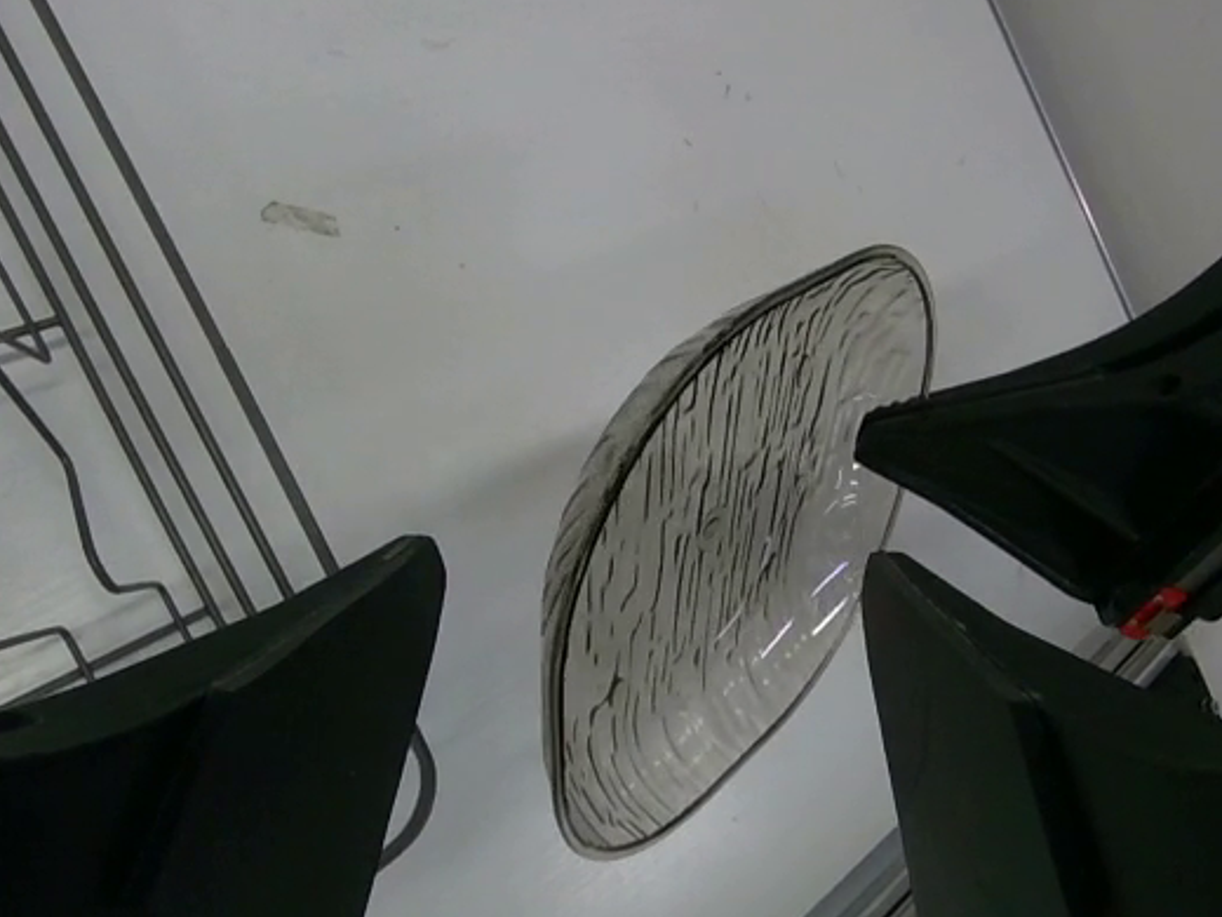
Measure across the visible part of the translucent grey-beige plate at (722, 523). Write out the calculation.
True size ≈ 13.7 cm
Opposite edges: (590, 853), (831, 266)
Apparent size = √((831 - 590)² + (853 - 266)²) = 635 px
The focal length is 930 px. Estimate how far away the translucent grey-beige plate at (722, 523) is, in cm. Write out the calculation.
Distance from the camera = focal length · true size / apparent size = 930 · 13.7 / 635 = 20.1 cm
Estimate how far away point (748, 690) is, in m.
0.245
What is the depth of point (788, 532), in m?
0.247
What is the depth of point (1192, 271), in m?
0.718
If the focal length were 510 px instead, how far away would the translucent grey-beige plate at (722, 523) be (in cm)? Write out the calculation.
Distance from the camera = focal length · true size / apparent size = 510 · 13.7 / 635 = 11.0 cm
